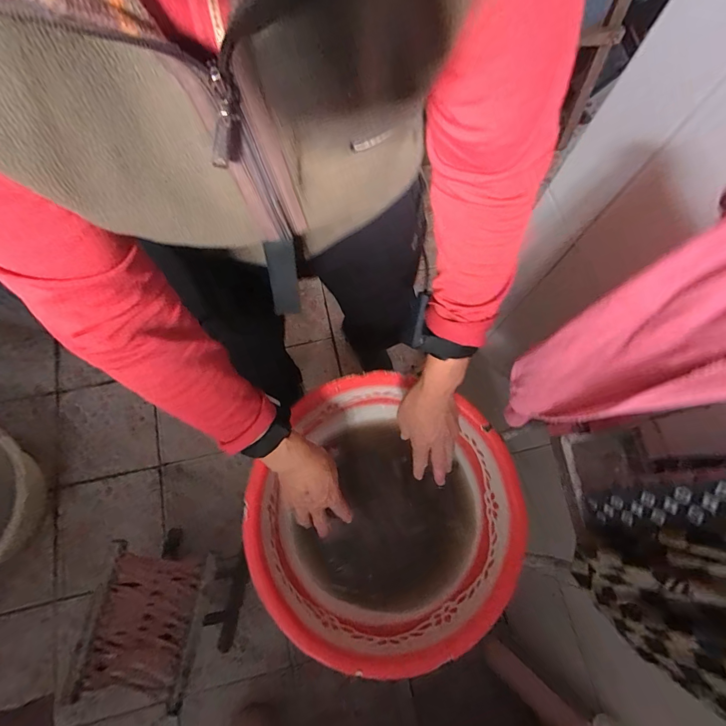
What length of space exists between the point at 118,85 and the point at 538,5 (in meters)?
0.217

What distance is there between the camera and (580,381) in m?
0.387

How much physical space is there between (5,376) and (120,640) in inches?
37.67

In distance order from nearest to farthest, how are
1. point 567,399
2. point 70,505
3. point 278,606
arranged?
1. point 567,399
2. point 278,606
3. point 70,505

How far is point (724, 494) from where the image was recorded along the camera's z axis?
0.813 ft

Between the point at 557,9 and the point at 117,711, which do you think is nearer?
the point at 557,9

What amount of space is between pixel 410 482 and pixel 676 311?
0.462 m

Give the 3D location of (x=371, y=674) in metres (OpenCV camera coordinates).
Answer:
(0.011, 0.384, 0.477)

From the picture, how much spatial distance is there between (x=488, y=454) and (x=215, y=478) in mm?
868

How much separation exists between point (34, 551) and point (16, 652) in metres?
0.262

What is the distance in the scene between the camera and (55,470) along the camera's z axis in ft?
3.774

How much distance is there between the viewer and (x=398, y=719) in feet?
3.153

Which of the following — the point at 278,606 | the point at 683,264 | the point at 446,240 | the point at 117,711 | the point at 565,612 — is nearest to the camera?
the point at 683,264

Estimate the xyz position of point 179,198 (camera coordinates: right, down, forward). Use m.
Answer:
(-0.111, -0.100, 0.234)

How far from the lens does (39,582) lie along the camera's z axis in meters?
1.091

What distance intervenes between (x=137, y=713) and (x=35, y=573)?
1.565ft

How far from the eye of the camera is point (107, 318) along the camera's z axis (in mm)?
279

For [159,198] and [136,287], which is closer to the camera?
[159,198]

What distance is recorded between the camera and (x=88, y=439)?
1.182 meters

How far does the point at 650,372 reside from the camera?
0.306m

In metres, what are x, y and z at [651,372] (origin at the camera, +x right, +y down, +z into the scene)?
(0.227, 0.007, 0.304)

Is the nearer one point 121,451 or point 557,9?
point 557,9

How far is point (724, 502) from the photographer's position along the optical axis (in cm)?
25.0
